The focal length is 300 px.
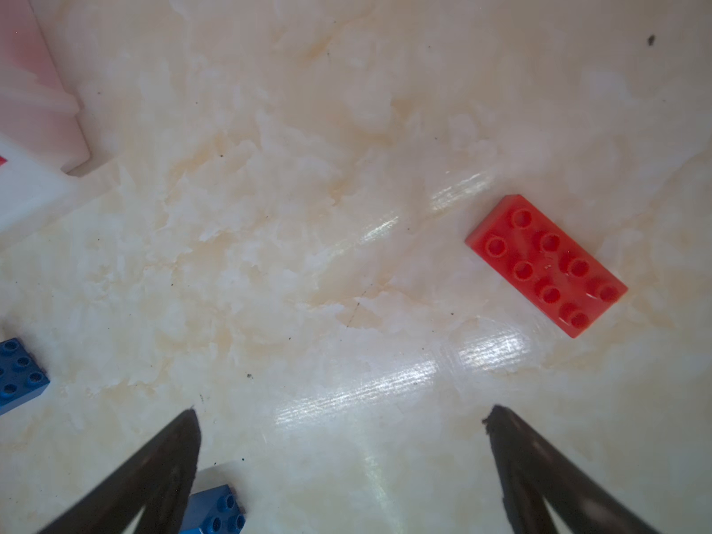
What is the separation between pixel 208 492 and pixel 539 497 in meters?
0.243

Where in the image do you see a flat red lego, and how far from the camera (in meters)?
(546, 266), 0.146 meters

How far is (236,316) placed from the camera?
20.2cm

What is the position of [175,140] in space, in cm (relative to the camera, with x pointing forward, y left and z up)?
(18.7, 11.8, 7.7)

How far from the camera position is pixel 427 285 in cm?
17.6

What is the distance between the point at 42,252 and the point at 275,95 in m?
0.222

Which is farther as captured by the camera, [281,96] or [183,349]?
[183,349]

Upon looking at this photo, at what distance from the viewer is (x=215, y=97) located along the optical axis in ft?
0.582

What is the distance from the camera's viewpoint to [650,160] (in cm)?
14.7

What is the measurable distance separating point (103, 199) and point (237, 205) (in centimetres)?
10.7

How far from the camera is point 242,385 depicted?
0.211 metres

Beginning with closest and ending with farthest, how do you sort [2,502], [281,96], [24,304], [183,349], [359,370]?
[281,96] < [359,370] < [183,349] < [24,304] < [2,502]

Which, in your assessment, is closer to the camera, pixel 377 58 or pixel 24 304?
pixel 377 58

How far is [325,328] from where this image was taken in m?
0.192

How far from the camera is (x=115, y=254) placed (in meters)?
0.211

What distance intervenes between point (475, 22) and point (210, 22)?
15.0 cm

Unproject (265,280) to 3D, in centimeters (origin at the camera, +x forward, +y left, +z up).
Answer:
(19.4, 6.0, -0.8)

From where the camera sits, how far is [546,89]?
0.148 metres
